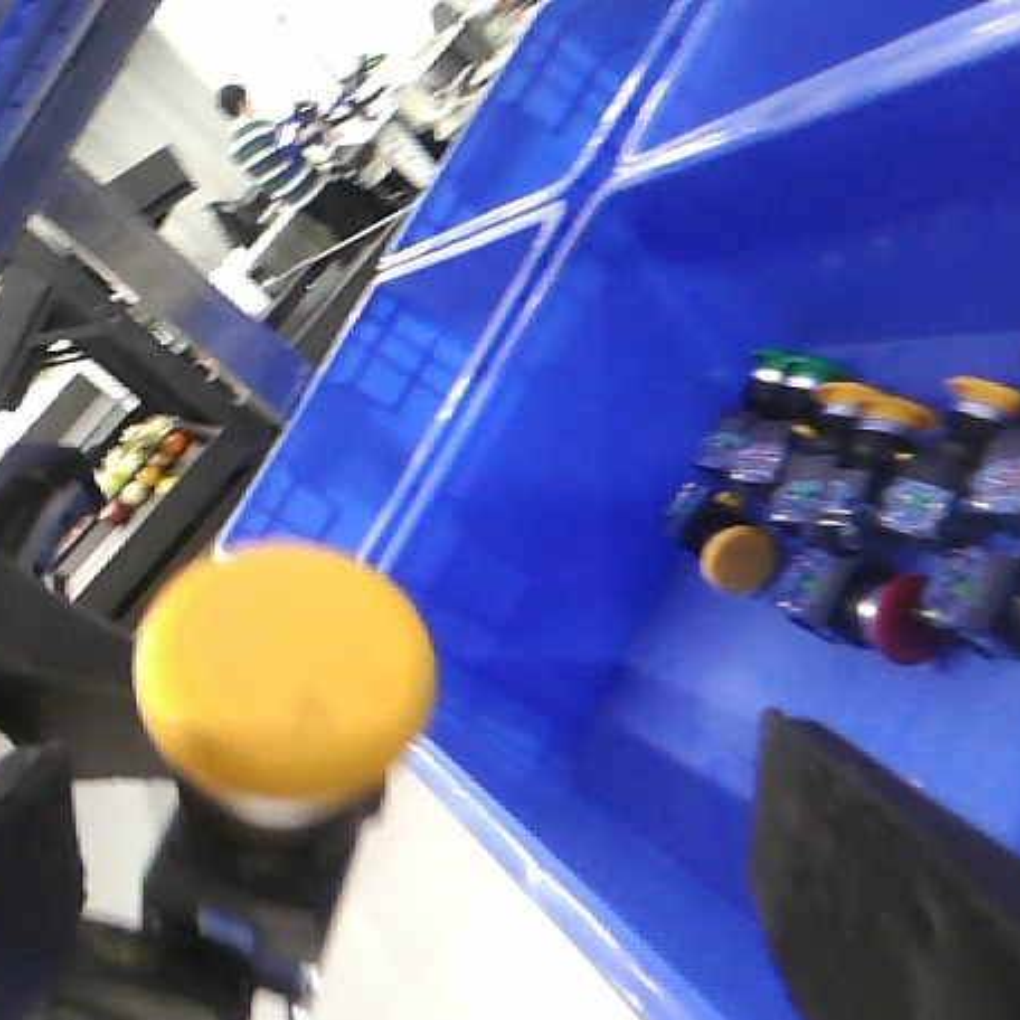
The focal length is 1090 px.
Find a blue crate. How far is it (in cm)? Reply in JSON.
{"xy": [898, 213], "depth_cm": 47.6}
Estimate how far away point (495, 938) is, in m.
0.595
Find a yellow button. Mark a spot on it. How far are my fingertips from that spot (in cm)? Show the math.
Where the fingertips would meet: pixel (413, 811), depth ≈ 11.7 cm
Yellow button: pixel (287, 665), depth ≈ 15.1 cm
Forward = object depth − fingertip depth = 15.1 − 11.7 = 3.4 cm
Right of the fingertips ≈ -1.7 cm
Down from the fingertips ≈ -1.1 cm
Straight-line distance = √(forward² + right² + down²) = √(3.4² + (-1.7)² + (-1.1)²) = 4.0 cm
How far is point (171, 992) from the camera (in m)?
0.191
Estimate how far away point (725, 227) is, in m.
0.559
